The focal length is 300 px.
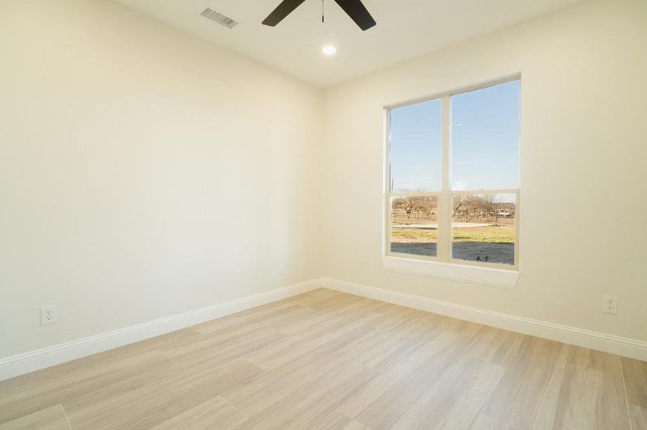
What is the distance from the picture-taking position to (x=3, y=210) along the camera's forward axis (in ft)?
6.58

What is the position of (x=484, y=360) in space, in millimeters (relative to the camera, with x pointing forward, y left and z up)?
(2302, -1223, -1102)

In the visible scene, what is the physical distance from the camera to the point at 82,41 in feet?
7.61

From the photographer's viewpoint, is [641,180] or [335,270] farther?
[335,270]

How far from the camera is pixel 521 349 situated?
97.2 inches

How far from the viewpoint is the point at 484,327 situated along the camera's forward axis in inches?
116

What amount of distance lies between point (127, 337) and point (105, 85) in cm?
209

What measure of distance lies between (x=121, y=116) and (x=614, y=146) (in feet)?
13.2

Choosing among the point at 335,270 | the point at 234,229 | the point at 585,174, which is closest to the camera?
the point at 585,174

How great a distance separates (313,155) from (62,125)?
274 cm

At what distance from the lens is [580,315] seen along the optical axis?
100 inches

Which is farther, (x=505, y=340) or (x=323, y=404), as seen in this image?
(x=505, y=340)

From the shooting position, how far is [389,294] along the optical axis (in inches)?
146

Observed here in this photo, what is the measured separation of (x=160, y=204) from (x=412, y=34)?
293cm

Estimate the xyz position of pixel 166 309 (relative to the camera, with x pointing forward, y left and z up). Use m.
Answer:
(2.80, 1.46, -0.88)

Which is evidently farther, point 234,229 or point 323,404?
point 234,229

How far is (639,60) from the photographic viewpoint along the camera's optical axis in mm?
2305

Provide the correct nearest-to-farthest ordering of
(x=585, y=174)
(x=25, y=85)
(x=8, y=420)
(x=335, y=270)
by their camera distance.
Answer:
(x=8, y=420) < (x=25, y=85) < (x=585, y=174) < (x=335, y=270)

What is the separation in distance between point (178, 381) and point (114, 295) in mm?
1009

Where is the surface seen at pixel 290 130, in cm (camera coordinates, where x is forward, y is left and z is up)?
(395, 44, 112)

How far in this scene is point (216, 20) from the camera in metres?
2.74

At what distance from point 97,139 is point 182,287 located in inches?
57.7

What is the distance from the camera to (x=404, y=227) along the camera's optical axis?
147 inches
